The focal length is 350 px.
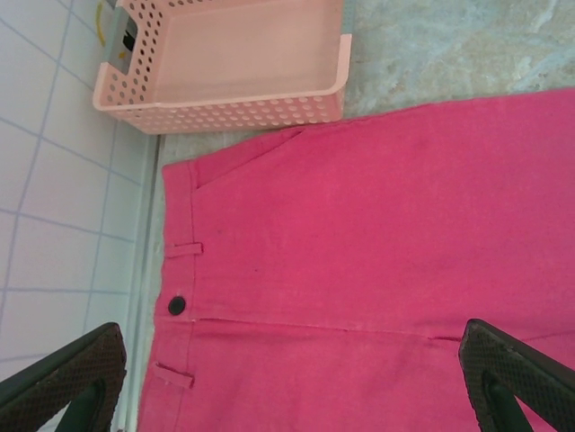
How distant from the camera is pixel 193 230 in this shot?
0.416 metres

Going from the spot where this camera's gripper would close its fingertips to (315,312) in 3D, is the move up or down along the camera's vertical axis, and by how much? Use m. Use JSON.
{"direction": "down", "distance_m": 0.063}

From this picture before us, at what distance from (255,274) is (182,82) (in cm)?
28.9

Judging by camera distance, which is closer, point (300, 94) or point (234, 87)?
point (300, 94)

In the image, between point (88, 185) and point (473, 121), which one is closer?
point (473, 121)

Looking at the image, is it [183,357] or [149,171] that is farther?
[149,171]

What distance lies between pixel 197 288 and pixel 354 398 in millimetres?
200

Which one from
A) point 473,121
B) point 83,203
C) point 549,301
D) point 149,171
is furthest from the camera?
point 149,171

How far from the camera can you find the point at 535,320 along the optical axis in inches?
12.11

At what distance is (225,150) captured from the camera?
42.3 cm

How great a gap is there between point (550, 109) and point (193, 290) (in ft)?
1.361

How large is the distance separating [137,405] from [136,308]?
0.357 ft

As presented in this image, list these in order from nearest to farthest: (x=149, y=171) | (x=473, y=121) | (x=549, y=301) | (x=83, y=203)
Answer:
1. (x=549, y=301)
2. (x=473, y=121)
3. (x=83, y=203)
4. (x=149, y=171)

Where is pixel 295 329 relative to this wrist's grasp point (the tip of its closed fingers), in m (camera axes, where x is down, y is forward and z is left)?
(0.081, 0.268, -0.007)

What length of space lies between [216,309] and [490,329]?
33.4cm

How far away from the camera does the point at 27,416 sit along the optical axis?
62 millimetres

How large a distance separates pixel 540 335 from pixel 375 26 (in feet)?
1.219

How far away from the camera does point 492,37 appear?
378mm

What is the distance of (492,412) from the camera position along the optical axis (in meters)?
0.080

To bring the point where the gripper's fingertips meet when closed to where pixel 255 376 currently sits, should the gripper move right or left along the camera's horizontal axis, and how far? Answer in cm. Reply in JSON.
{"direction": "left", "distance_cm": 3.4}

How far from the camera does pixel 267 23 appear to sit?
0.456 m

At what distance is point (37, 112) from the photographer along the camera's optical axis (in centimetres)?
36.4

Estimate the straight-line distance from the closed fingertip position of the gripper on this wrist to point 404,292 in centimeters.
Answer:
27.5

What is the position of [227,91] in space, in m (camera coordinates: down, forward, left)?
(-0.166, 0.457, 0.076)

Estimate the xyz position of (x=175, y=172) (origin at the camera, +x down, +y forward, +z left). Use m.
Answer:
(-0.058, 0.436, 0.137)

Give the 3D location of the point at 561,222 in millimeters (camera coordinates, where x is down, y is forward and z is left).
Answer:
(3, 319, -253)

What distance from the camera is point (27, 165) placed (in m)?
0.352
